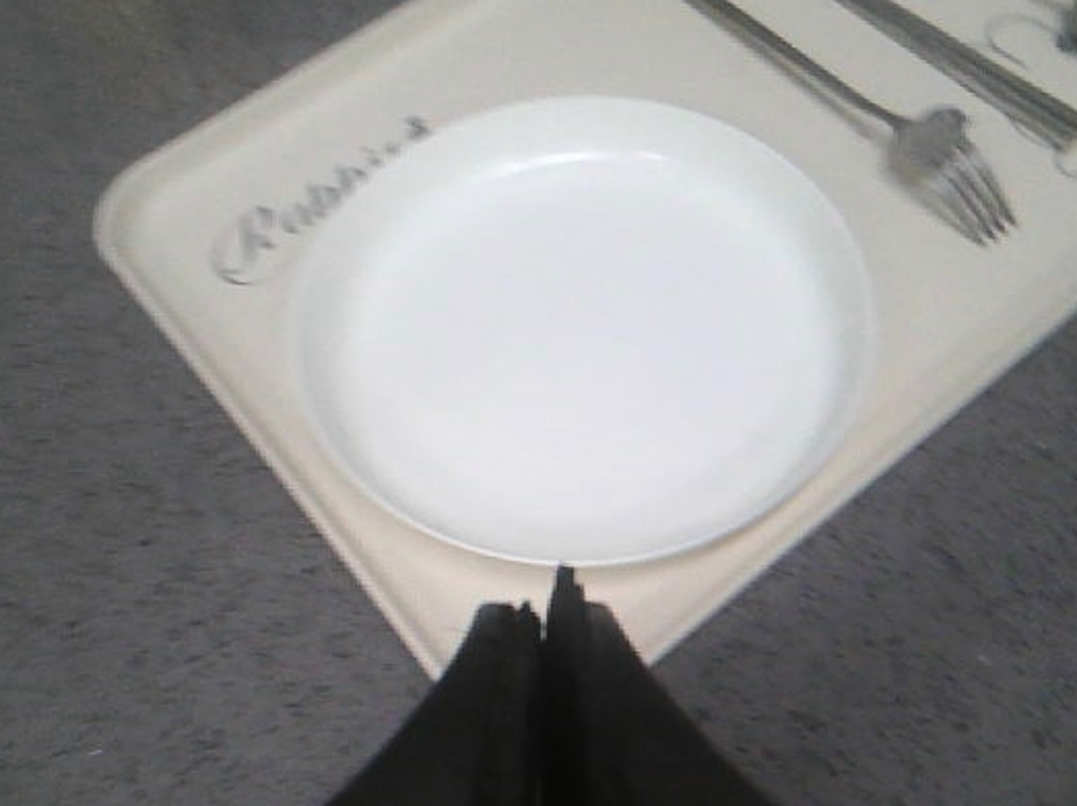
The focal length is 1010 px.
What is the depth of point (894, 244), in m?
0.35
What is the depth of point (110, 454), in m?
0.34
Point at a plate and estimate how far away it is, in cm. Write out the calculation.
Pixel: (584, 322)
Endpoints: (294, 330), (873, 330)
Span in the image = 873 − 294 = 579 px
True span ≈ 18.3 cm
Depth = focal length × true span / span in the image = 1010 × 18.3 / 579 = 31.9 cm
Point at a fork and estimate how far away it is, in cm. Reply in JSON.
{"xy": [943, 168], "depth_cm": 35.6}
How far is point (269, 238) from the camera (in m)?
0.38
